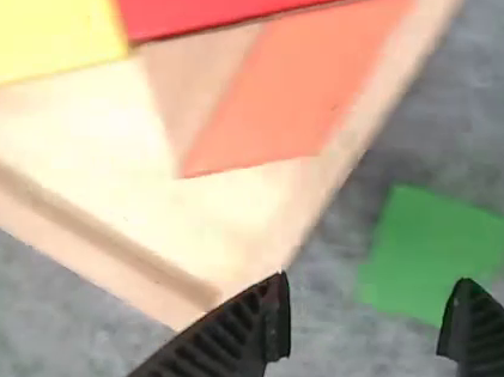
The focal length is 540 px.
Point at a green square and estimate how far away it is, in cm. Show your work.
Position in the image: (435, 253)
Edge pixels: (412, 317), (454, 198)
Apparent size = √((454 − 412)² + (317 − 198)²) = 126 px
True size ≈ 3.5 cm
Depth = focal length × true size ÷ apparent size = 540 × 3.5 ÷ 126 = 15.0 cm
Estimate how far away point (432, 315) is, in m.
0.154
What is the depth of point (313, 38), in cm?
13.8
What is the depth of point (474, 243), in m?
0.151
